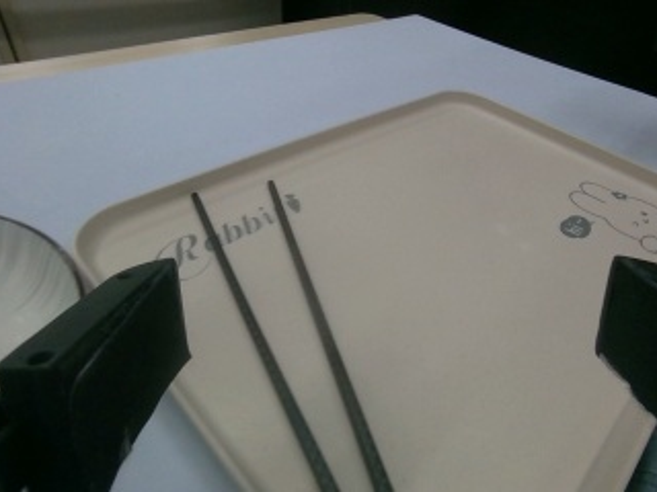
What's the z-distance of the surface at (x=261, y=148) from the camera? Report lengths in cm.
It's roughly 34.0 cm from the lens.
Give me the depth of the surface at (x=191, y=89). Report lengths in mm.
I'd estimate 407 mm.
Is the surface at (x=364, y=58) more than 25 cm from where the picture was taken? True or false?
True.
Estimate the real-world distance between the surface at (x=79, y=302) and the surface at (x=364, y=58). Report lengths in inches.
About 19.5 in, straight-line.
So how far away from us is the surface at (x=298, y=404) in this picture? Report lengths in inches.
The surface at (x=298, y=404) sits about 7.3 in away.
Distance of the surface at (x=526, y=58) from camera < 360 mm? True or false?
False.
